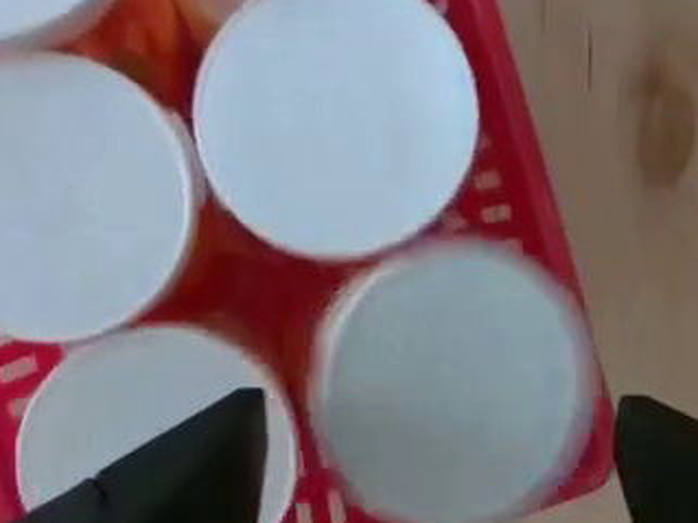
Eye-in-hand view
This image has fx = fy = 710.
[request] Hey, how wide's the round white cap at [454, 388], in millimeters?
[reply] 45 mm
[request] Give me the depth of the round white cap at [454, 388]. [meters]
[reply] 0.114 m
